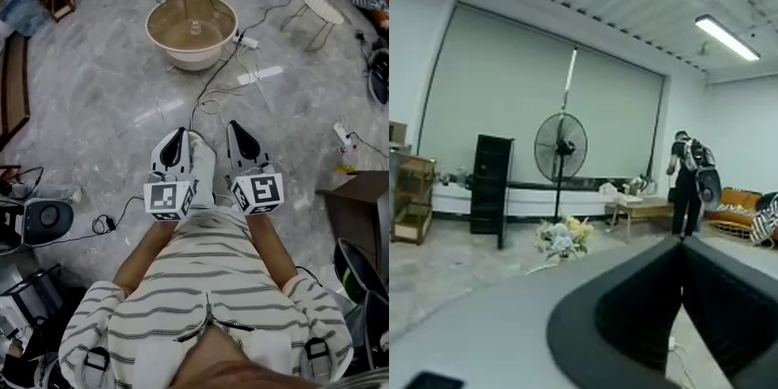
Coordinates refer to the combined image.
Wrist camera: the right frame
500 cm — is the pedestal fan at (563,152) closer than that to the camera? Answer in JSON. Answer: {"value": true}
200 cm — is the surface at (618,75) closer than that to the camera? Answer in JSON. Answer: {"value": false}
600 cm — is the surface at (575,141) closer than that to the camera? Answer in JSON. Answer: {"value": true}
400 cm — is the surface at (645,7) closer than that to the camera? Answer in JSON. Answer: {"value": true}
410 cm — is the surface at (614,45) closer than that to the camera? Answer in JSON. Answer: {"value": true}
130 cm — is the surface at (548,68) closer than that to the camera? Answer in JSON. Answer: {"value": false}
